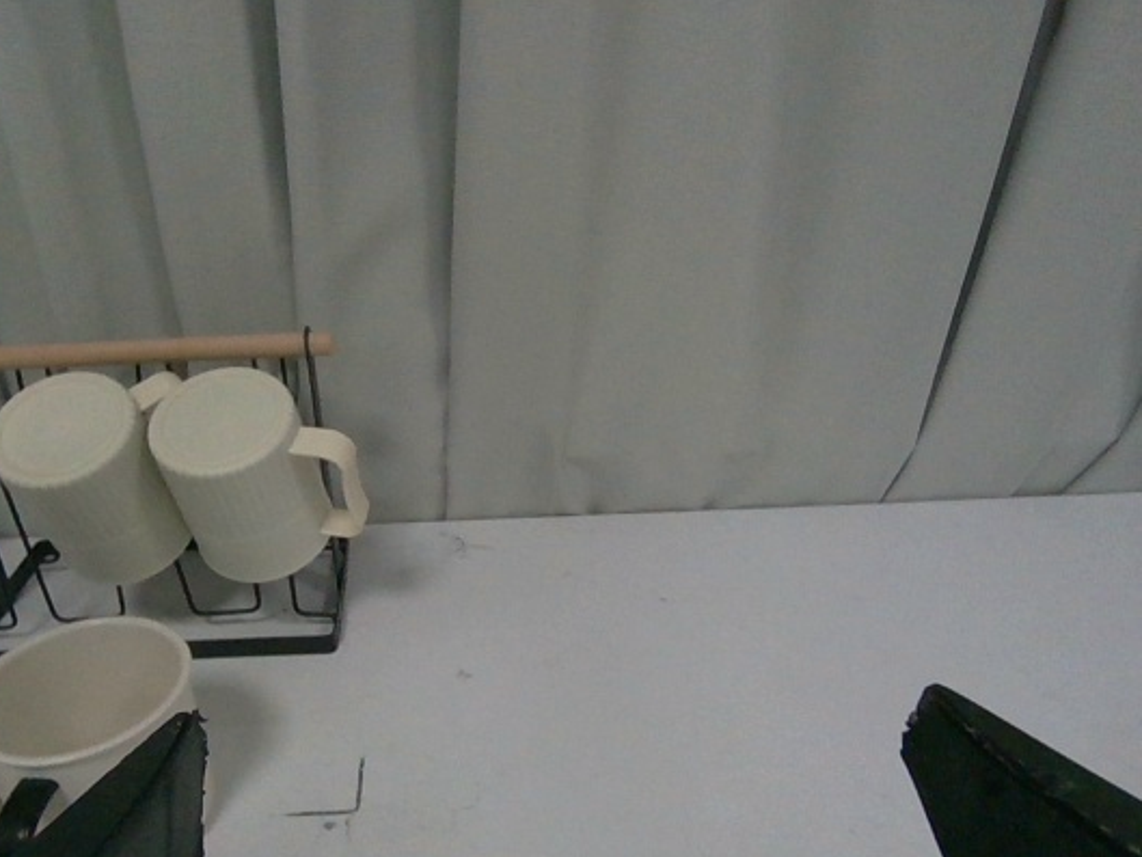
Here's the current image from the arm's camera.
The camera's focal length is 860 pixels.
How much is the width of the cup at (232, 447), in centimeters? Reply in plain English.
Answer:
The cup at (232, 447) has a width of 8.3 centimeters.
